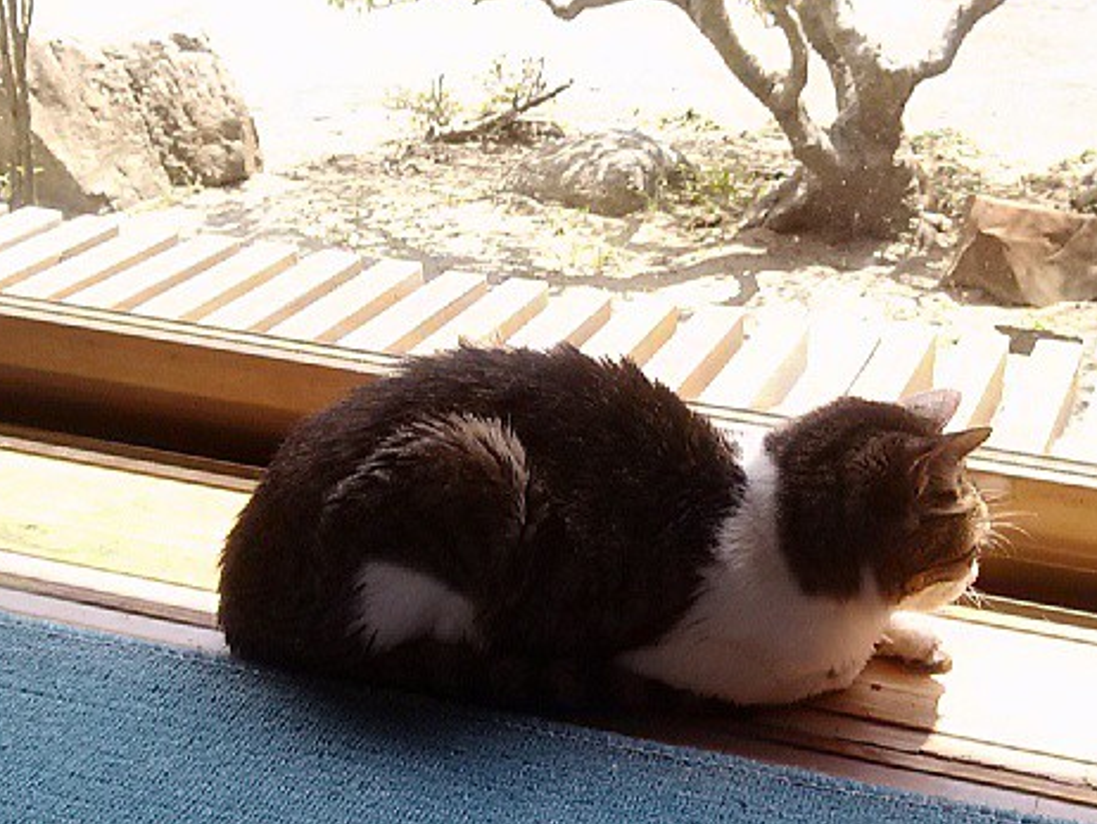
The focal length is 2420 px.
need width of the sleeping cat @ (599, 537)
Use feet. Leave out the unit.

0.6

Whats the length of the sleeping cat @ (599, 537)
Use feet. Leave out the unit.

1.3

